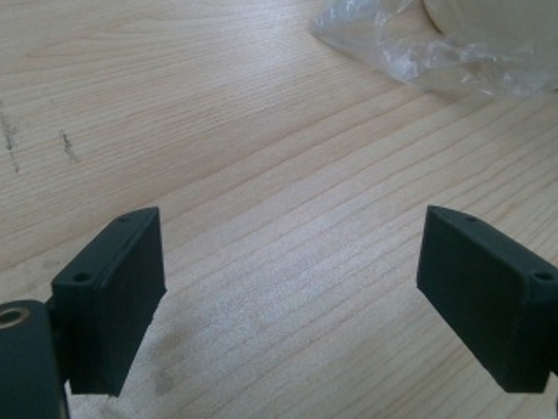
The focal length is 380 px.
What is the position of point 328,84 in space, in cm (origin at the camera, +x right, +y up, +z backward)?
(2.3, 5.9, -18.2)

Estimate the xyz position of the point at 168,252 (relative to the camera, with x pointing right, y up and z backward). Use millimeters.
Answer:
(-39, -15, -132)

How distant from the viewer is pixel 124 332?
7.2 cm

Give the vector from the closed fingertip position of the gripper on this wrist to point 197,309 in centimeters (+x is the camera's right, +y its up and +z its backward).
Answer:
(-2.8, -2.5, -0.9)

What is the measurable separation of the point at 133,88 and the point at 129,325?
128 mm

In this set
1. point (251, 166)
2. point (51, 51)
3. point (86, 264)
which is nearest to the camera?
point (86, 264)

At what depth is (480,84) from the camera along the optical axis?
16.8 cm

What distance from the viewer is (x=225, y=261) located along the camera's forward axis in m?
0.13

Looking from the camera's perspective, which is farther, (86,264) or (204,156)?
(204,156)

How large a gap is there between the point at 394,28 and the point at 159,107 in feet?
0.44

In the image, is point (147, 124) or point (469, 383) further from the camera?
point (147, 124)

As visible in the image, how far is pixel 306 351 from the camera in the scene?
12.0 centimetres

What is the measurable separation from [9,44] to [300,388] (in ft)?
0.66

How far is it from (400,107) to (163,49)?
11.8 centimetres

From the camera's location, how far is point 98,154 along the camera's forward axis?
149 millimetres

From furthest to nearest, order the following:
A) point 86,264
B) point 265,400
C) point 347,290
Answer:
point 347,290 > point 265,400 > point 86,264

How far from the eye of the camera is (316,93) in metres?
0.18

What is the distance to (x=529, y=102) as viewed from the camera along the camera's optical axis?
190 mm

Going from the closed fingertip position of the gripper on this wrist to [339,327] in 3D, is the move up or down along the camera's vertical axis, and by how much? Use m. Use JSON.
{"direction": "down", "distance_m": 0.031}

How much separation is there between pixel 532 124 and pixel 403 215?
0.09 m

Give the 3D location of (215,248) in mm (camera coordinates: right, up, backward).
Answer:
(-23, -14, -134)

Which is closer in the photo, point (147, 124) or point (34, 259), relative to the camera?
point (34, 259)

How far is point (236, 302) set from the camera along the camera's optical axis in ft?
0.41

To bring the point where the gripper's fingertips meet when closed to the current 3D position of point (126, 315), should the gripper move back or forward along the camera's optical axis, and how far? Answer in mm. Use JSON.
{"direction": "back", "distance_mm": 40}

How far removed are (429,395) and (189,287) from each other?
83 mm

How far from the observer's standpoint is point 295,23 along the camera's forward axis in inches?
7.98

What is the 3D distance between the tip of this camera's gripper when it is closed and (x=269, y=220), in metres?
0.03
